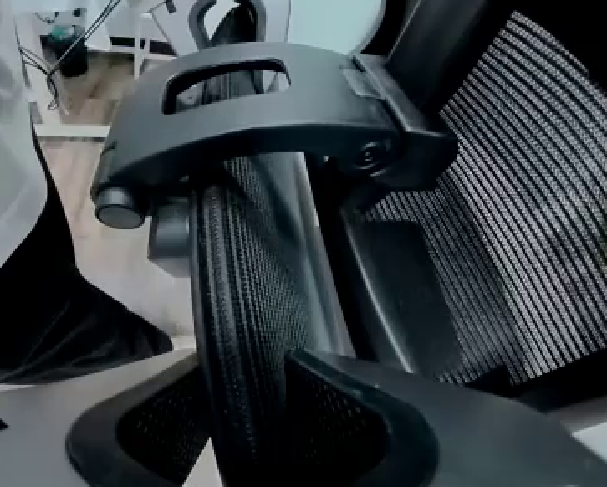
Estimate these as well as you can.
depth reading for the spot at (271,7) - 0.14 m
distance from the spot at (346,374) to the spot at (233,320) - 0.04 m
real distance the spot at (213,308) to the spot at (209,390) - 0.03 m
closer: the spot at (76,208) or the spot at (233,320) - the spot at (233,320)
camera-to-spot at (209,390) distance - 0.08 m
